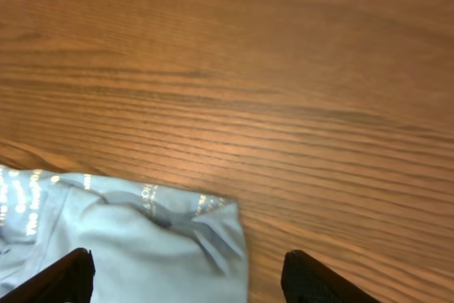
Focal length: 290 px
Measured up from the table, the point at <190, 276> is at 1.1 inches.
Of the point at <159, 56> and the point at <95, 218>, the point at <95, 218> is higher.
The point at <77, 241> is 0.9 inches above the table.
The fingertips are 7.0 inches off the table.
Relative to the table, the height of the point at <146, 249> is 1.1 inches.
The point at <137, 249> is 1.1 inches above the table.
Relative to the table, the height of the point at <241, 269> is 0.7 inches.
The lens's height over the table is 10.8 inches.
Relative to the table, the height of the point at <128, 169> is 0.0 inches.
